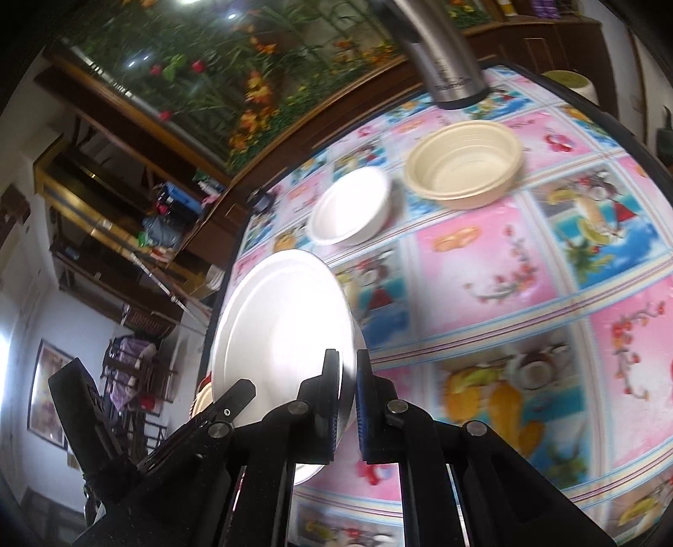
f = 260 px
[INFO] point (x=347, y=288) depth (from camera): 12.5 in.
[INFO] point (x=227, y=317) depth (from camera): 7.7 in.
[INFO] point (x=155, y=239) depth (from camera): 59.5 in.
[INFO] point (x=184, y=155) depth (from camera): 46.1 in.
[INFO] point (x=533, y=210) depth (from camera): 7.9 in.
